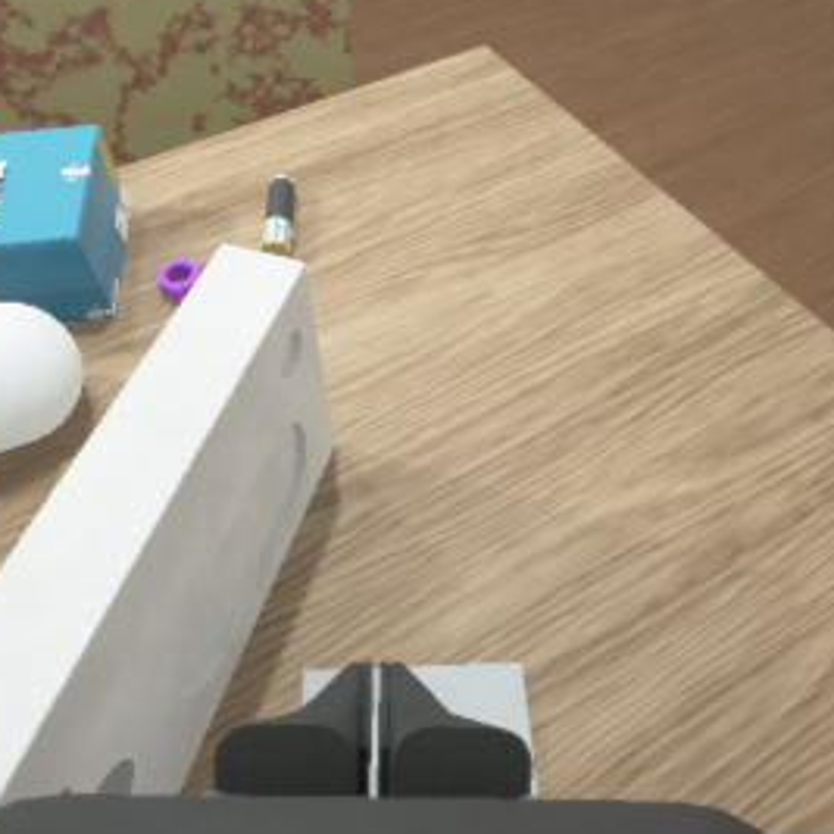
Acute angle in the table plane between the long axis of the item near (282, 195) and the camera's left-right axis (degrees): 88
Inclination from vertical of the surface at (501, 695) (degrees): 90
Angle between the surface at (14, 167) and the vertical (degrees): 90
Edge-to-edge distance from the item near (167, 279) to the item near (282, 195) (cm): 3.0
